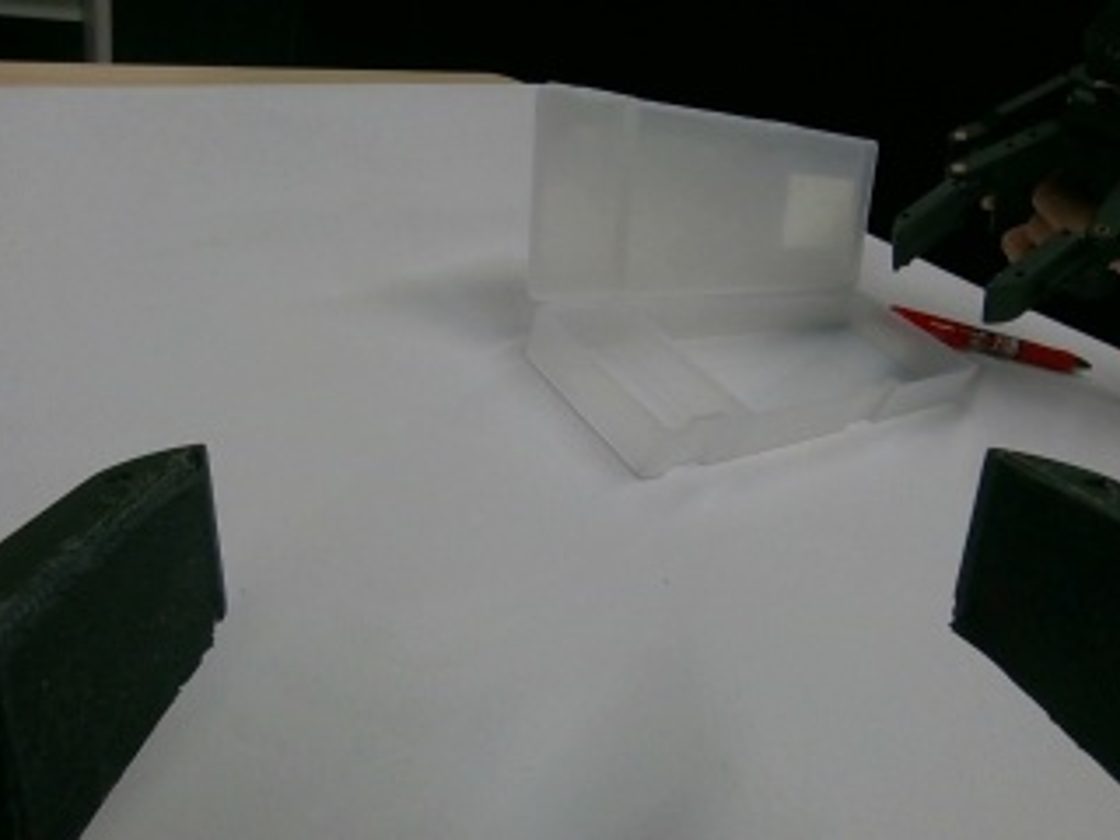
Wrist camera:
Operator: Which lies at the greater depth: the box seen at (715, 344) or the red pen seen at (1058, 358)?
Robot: red pen
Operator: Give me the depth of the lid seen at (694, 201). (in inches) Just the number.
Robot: 12.4
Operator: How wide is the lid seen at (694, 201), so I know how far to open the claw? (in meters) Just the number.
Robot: 0.072
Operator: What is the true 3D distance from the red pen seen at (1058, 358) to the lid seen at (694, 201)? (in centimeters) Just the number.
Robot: 27.4
